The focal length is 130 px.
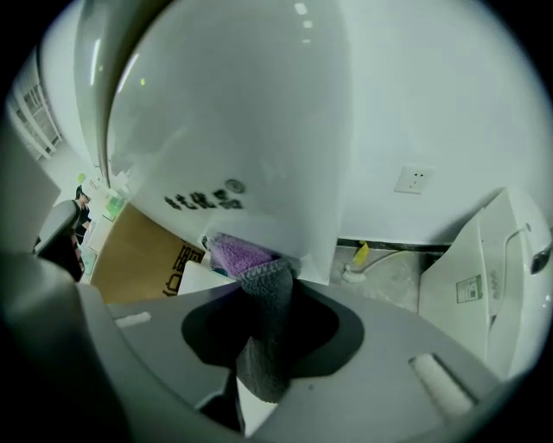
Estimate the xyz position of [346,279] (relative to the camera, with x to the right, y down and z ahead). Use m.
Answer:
(0.326, 0.289, 0.522)

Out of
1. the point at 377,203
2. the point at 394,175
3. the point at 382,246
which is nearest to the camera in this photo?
the point at 394,175

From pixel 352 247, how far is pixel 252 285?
66.9 centimetres

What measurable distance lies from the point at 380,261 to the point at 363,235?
0.636 feet

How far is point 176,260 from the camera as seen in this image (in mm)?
319

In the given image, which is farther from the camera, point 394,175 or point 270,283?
point 394,175

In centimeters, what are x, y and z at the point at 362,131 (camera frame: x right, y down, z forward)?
(17.2, -16.7, 20.5)

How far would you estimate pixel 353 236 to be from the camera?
52.7cm

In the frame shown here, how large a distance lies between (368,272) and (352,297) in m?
0.638

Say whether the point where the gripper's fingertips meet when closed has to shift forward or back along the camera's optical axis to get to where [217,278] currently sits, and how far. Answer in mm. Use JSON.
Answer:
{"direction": "forward", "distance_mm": 179}

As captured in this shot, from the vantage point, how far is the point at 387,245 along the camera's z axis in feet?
1.714

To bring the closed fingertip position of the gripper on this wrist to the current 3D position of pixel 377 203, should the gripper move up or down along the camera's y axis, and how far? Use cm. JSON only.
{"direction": "up", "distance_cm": 9.1}

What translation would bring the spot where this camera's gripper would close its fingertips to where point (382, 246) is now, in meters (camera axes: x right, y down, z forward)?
(0.535, 0.097, 0.427)

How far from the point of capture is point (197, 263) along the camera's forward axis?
324mm

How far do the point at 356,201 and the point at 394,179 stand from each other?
128 millimetres

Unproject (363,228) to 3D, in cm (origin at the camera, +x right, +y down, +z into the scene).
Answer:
(35.4, 5.2, 46.9)

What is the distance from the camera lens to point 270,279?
0.082 m

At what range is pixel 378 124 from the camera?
17.9cm

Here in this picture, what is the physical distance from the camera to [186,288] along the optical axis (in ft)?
0.955

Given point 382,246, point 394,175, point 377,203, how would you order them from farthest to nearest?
point 382,246
point 377,203
point 394,175

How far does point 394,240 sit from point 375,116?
21.21 inches

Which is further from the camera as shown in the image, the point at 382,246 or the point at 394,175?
the point at 382,246

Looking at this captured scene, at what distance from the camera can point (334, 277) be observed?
0.551m

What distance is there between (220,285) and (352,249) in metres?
0.608

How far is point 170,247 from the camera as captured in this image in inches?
11.93

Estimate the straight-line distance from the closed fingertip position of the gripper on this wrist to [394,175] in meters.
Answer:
0.369
